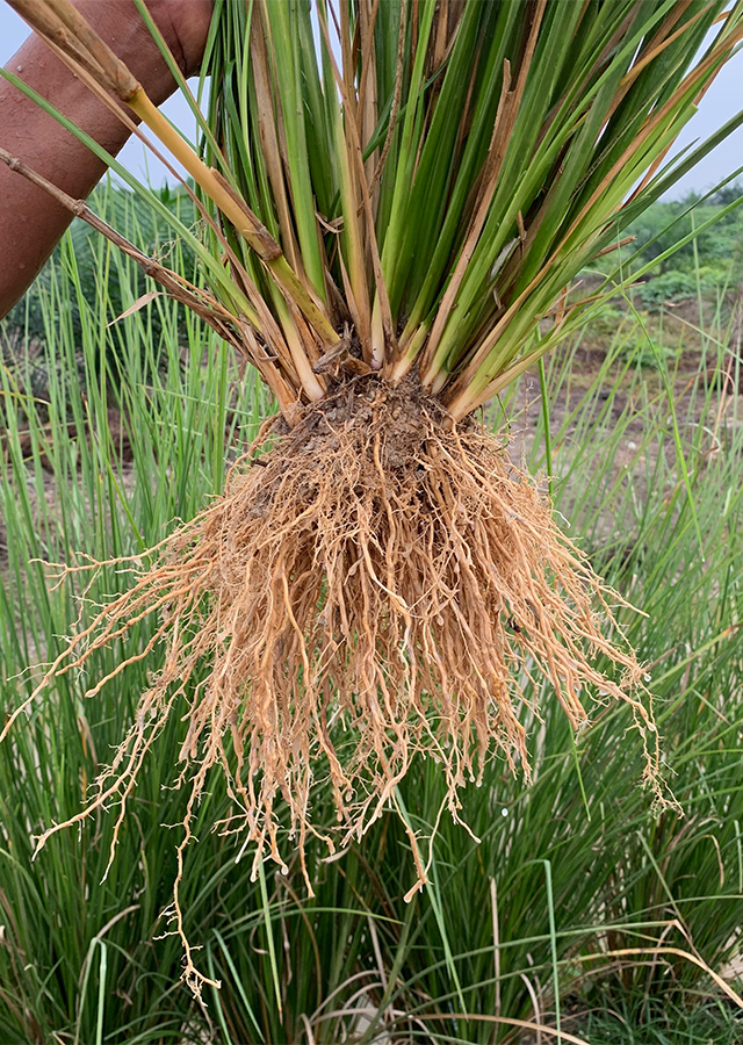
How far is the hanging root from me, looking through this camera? The range from the camera to the hanging root is 52.9 centimeters.
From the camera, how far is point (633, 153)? The distance from the camera to point (633, 153) is 51.8 centimeters.
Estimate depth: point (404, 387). The range from the camera to point (404, 387) is 52.7 centimeters.
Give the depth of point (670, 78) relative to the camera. The picture puts point (670, 78) at a depth of 50.6 centimeters.
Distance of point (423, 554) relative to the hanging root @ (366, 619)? The segment joining the hanging root @ (366, 619) and point (423, 554) has a length of 4.4 centimeters.
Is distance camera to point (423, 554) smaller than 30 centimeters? nope
